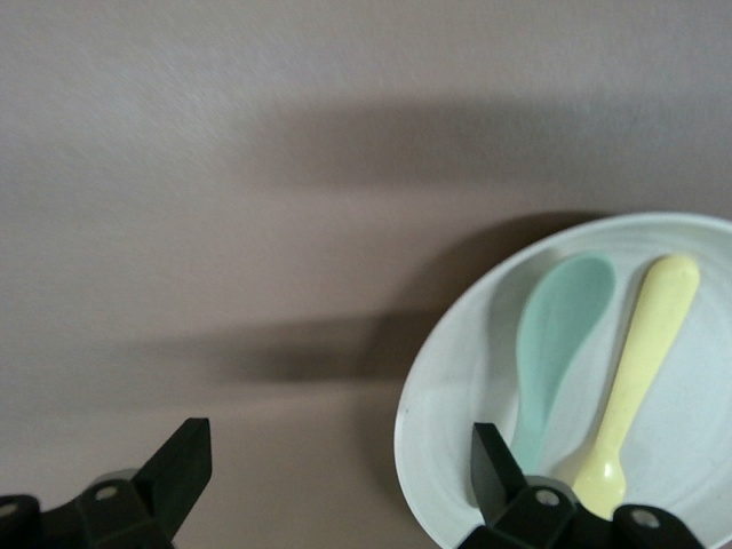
**Question:** The spot at pixel 594,451 vs the spot at pixel 613,525: is the first one farther from the camera? Yes or no?
**Answer:** Yes.

**Question:** i need the depth for the spot at pixel 555,157
**Answer:** Approximately 18.4 centimetres.

**Question:** Straight-line distance, the spot at pixel 173,74 to the spot at pixel 613,525?
**Answer:** Approximately 19.4 centimetres.

